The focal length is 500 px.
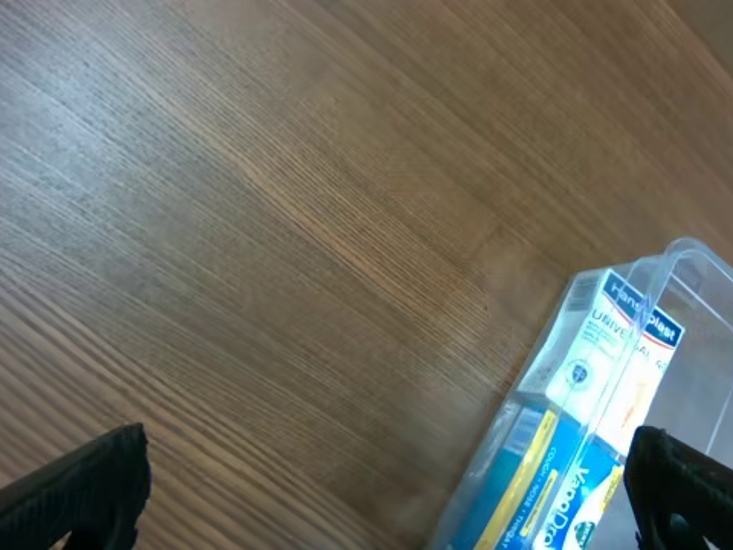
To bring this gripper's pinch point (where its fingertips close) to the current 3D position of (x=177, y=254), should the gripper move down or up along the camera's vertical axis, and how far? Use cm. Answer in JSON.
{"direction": "up", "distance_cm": 4.6}

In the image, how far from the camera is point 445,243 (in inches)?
13.88

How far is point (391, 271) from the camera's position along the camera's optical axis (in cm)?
33.9

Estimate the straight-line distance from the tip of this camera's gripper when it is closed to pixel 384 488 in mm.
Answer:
254

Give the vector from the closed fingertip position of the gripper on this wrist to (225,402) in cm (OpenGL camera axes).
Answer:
(-8.8, -4.3, -20.6)

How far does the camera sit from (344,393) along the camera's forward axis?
32.3cm

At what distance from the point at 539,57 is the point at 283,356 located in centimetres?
30.8

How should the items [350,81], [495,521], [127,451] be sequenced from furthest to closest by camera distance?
[350,81] → [495,521] → [127,451]

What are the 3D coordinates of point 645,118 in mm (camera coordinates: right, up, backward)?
(245, 138, -422)

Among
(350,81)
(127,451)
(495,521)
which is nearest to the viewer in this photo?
(127,451)

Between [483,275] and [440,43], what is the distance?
0.18 m

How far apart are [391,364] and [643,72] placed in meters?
0.34

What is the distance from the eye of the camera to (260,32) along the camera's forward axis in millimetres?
327

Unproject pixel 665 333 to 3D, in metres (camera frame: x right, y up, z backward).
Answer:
(0.217, -0.043, -0.348)

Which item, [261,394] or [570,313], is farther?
[570,313]

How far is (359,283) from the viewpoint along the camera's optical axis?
1.087ft

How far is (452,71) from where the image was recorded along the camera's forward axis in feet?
1.21

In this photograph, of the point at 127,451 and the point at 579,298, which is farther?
the point at 579,298

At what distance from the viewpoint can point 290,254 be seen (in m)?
0.32

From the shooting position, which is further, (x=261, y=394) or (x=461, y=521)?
(x=461, y=521)

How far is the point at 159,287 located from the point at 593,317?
280 mm

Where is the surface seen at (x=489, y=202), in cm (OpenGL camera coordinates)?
(9.2, 5.4, -36.7)

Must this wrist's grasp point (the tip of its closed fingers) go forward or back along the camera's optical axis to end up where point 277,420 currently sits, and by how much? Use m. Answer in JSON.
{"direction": "forward", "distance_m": 0.214}

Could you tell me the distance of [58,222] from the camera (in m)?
0.28

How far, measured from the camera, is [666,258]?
0.29 m

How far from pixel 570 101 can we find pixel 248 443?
1.167 ft
